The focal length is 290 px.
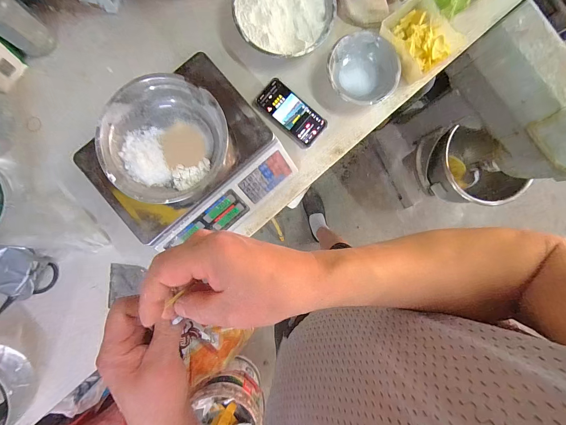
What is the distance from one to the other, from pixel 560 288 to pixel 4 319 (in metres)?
0.974

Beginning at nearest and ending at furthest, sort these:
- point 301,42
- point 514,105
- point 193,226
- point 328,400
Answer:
point 328,400 → point 193,226 → point 301,42 → point 514,105

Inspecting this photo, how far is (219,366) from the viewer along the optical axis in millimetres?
323

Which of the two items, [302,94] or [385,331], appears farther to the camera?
[302,94]

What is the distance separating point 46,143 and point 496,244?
873 millimetres

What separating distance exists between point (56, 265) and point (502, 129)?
1.216m

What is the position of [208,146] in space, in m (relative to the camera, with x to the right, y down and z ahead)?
(-0.145, -0.128, 0.554)

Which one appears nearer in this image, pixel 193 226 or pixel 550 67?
pixel 193 226

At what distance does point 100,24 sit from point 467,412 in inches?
36.31

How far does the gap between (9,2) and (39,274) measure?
558mm

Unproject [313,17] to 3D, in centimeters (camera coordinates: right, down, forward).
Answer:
(6.9, -44.4, 65.1)

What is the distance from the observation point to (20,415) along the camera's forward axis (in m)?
0.626

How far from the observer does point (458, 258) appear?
0.246 m

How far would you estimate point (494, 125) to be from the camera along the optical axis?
0.829m

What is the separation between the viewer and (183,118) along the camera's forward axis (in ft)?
1.824

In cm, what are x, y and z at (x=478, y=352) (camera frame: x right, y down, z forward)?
(13.3, 9.5, 19.4)

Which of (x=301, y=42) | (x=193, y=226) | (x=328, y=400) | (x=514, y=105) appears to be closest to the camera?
(x=328, y=400)

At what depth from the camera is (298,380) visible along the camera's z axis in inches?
12.26

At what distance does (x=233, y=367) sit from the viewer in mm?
1289

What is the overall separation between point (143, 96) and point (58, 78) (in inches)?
12.33

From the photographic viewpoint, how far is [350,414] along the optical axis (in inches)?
8.94

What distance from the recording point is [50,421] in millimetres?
990

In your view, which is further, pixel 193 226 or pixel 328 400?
pixel 193 226
